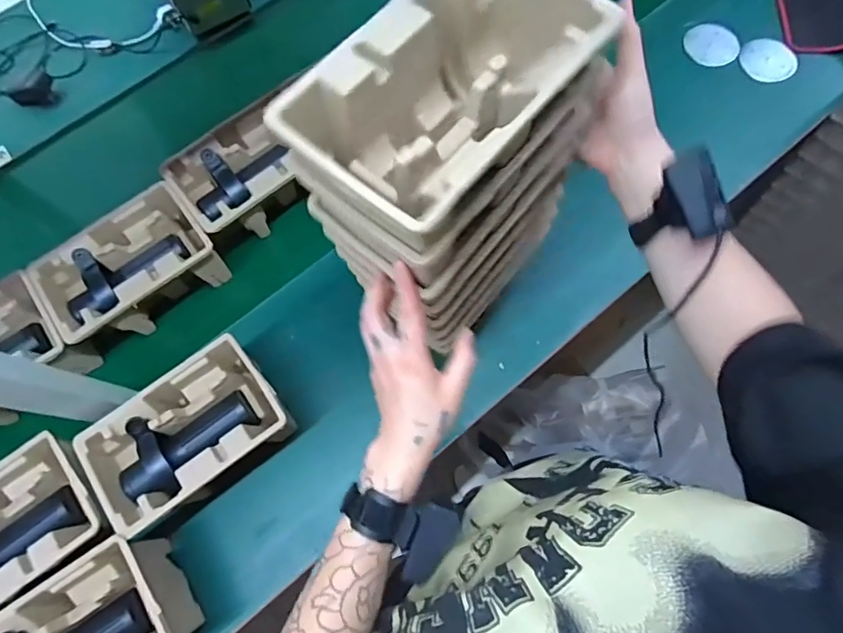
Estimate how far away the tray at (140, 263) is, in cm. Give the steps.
Opposite edges: (50, 323), (200, 226)
Real size ≈ 26.0 cm
Apparent size = √((200 − 50)² + (323 − 226)²) = 179 px
Focal length ≈ 490 px
Distance from the camera = focal length × real size ÷ apparent size = 490 × 26.0 ÷ 179 = 71.2 cm
